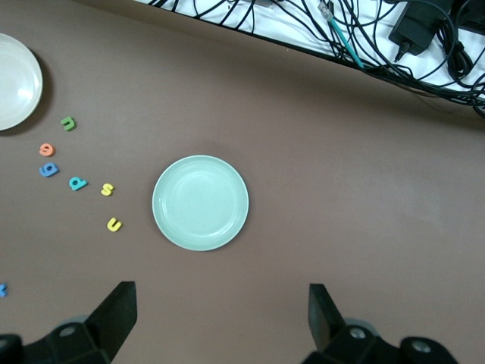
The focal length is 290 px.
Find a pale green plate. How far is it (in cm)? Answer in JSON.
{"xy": [201, 202], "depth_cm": 62.8}
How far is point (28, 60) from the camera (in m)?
0.60
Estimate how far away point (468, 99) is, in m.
0.67
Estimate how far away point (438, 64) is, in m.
0.67
